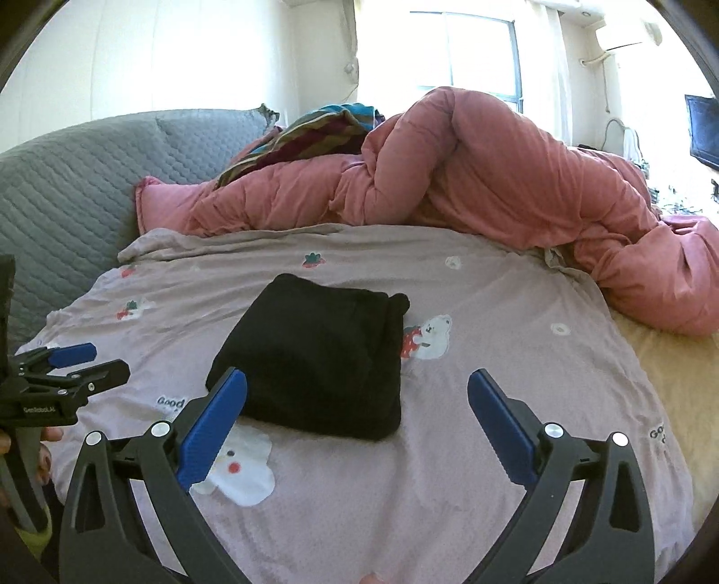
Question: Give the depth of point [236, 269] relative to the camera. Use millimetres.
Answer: roughly 572 millimetres

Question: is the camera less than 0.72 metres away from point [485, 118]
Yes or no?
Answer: yes

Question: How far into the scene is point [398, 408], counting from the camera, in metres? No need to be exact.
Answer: roughly 0.25 metres

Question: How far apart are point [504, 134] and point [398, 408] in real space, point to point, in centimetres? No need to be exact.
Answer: roughly 46 centimetres

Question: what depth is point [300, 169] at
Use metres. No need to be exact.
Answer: roughly 0.65 metres

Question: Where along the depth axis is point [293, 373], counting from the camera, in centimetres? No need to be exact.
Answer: roughly 25 centimetres

